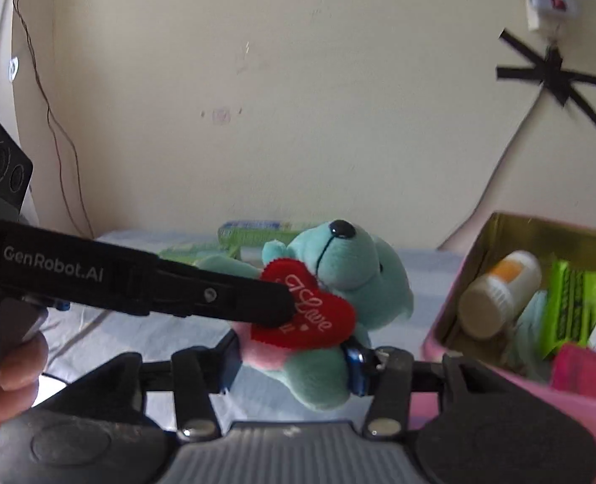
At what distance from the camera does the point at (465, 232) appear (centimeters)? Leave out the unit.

39.4

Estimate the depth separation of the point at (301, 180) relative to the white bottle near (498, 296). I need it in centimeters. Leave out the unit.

26.8

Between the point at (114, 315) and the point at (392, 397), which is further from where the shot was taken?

point at (114, 315)

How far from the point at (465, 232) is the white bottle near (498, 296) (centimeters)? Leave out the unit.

21.4

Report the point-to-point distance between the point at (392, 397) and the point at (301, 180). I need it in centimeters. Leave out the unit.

42.7

